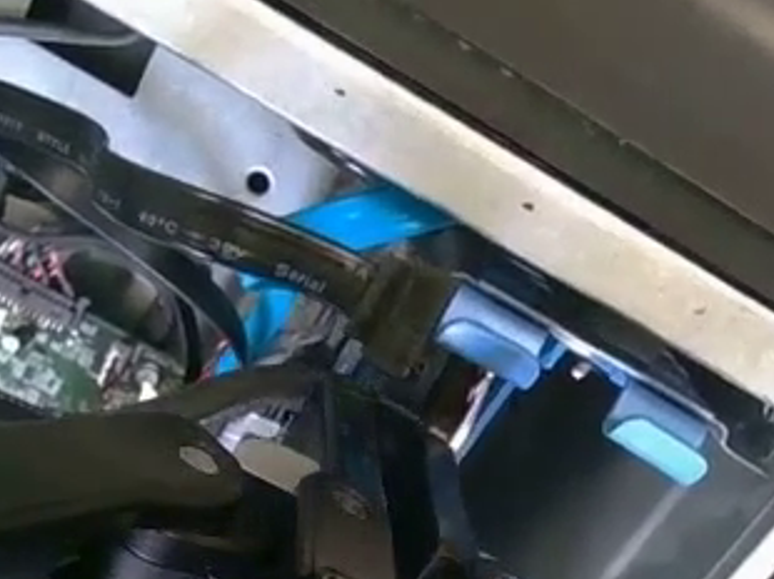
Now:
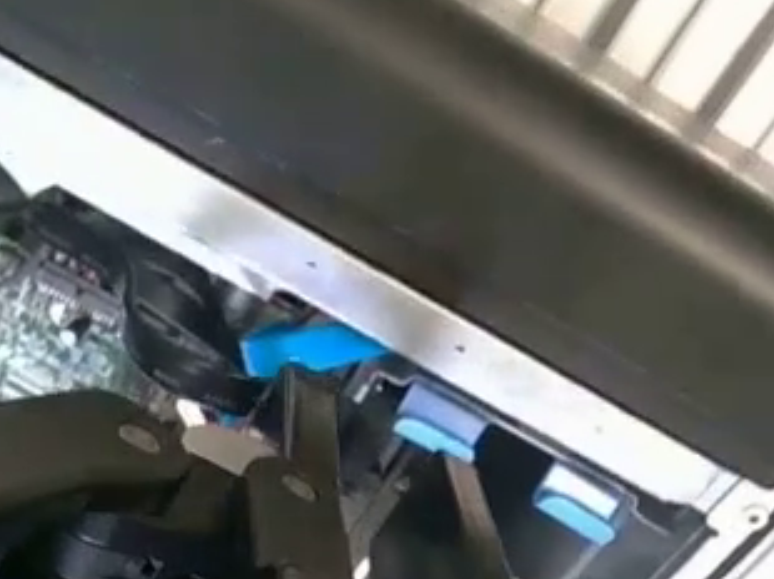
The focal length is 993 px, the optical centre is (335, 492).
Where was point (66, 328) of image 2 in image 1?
[8, 336]
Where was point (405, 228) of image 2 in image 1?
[464, 38]
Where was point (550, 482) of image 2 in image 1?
[621, 411]
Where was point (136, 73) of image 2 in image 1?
out of view
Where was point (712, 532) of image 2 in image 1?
out of view
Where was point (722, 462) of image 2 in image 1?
out of view
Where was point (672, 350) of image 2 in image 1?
out of view
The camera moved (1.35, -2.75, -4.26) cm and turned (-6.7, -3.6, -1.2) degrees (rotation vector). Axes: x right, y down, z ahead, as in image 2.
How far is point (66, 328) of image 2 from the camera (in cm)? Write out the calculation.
In image 1: (8, 336)
Lens distortion: small
Without the rotation = (8, 336) rotated by (6.7, 3.6, 1.2) degrees = (73, 212)
Parallax in y = 212 - 328 = -116 px
Pixels from centre = 212 - 492 = -280 px
Depth = (focal length * move down - pixels from centre * move ahead) / parallax = (993 * (-2.75) - (-280) * (-4.26)) / (-116) = (-2730.75 - 1192.8) / (-116) = -3923.55 / (-116) = 33.8 cm
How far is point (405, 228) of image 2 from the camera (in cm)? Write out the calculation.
In image 1: (464, 38)
Lens distortion: small
Without the rotation = (464, 38) rotated by (6.7, 3.6, 1.2) degrees = (550, -113)
Parallax in y = -113 - 228 = -341 px
Pixels from centre = -113 - 492 = -605 px
Depth = (focal length * move down - pixels from centre * move ahead) / parallax = (993 * (-2.75) - (-605) * (-4.26)) / (-341) = (-2730.75 - 2577.3) / (-341) = -5308.05 / (-341) = 15.6 cm
